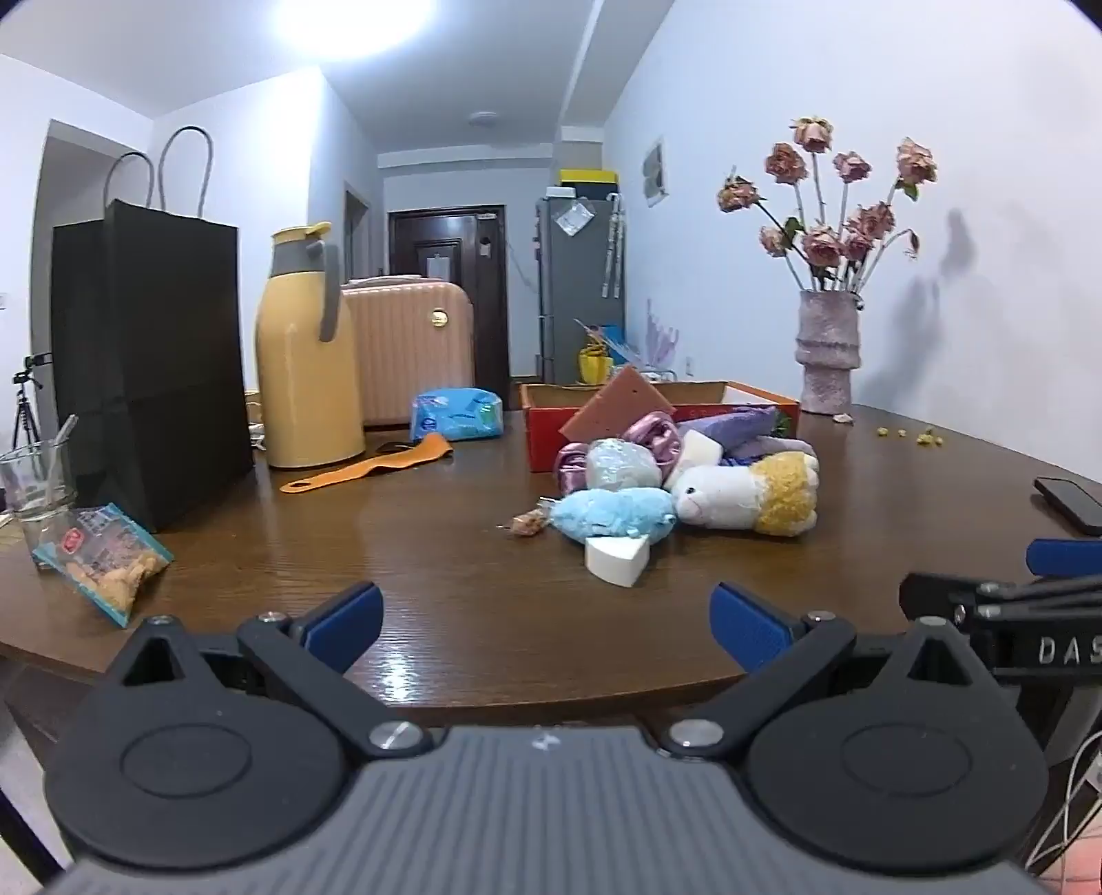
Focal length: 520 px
With axes x right, y down, z forward, give the vector in millimetres that goes from the camera to the blue packet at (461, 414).
(-124, -64, 719)
I need the 3D location of the fluffy light-blue plush toy in the camera's coordinate frame (x right, y down, z forward). What is it in millimetres?
(57, 34, 344)
